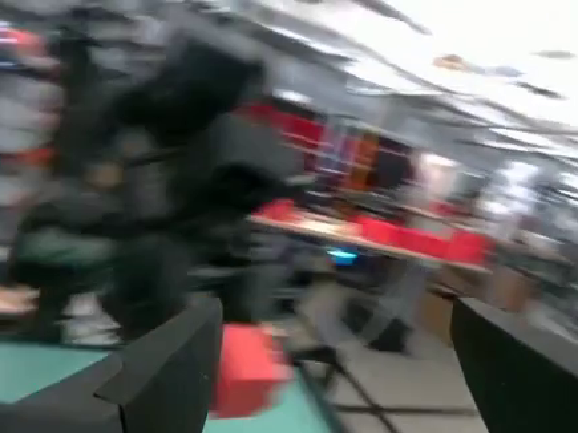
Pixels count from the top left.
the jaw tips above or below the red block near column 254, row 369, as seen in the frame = above
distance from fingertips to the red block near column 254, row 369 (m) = 0.091
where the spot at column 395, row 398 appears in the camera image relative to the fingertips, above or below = below
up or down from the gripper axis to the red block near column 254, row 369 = down
